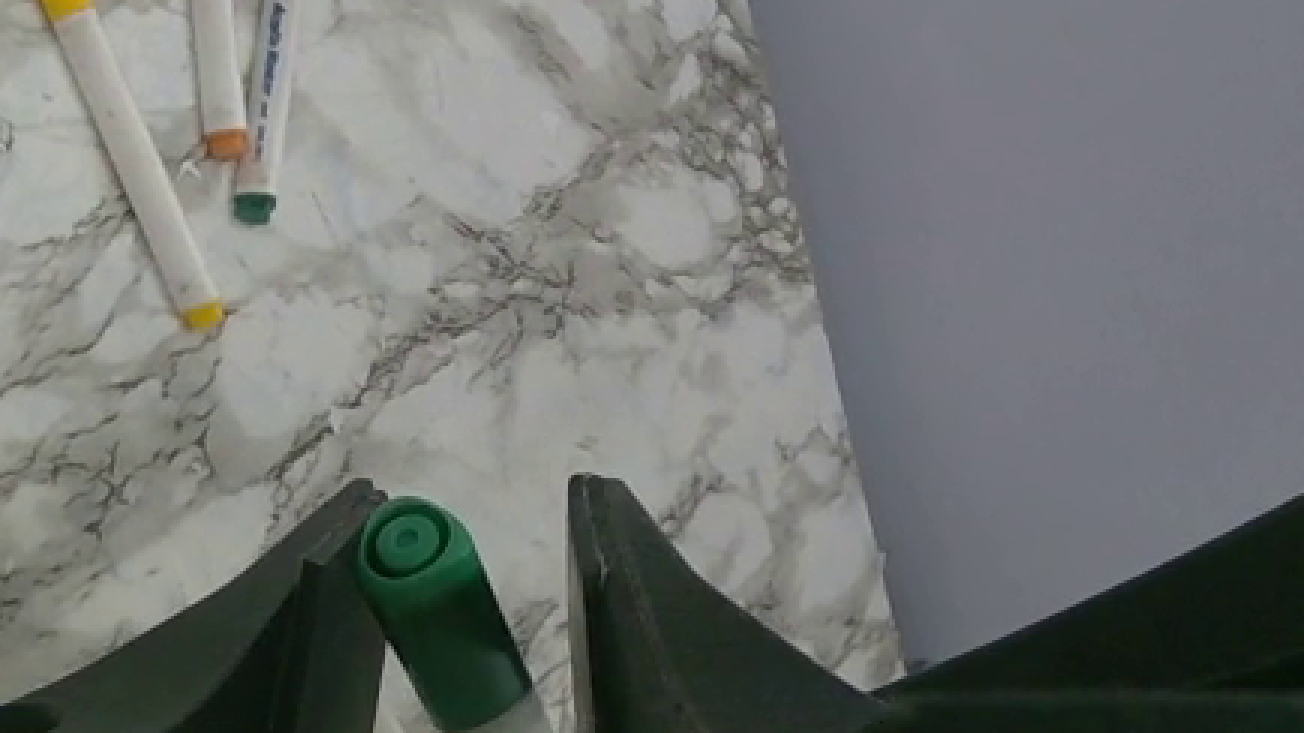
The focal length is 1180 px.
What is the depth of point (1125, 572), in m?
0.66
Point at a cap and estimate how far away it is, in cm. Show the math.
Location: (419, 566)
Edges: (384, 635), (492, 589)
Span in the image = sqrt((492 - 384)^2 + (635 - 589)^2) = 117 px
True span: about 1.3 cm
Distance = focal length * true span / span in the image = 1180 * 1.3 / 117 = 13.1 cm
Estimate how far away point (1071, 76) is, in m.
0.61
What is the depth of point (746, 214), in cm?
62.6
